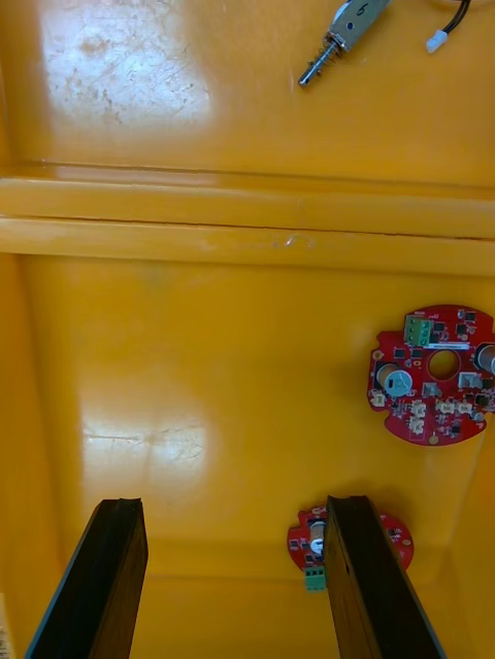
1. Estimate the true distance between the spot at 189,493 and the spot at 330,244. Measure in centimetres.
around 21.6 cm
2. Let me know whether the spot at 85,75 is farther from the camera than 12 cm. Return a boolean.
true
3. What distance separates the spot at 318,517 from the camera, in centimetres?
around 29.0 cm
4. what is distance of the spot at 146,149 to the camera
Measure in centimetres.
around 21.4 cm
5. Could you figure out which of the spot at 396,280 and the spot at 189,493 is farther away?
the spot at 189,493
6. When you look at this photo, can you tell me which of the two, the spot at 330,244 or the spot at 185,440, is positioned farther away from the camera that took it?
the spot at 185,440
